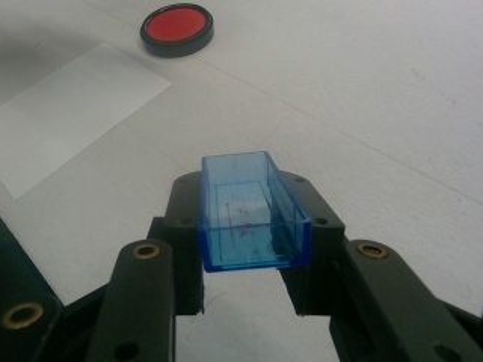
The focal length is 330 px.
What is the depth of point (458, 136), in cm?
21.1
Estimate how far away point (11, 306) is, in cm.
5.9
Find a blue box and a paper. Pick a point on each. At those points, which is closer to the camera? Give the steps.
Blue box: pixel (260, 245), depth ≈ 7.8 cm
Paper: pixel (36, 131), depth ≈ 26.4 cm
Comparison: 7.8 < 26.4
Answer: blue box
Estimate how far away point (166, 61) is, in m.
0.29
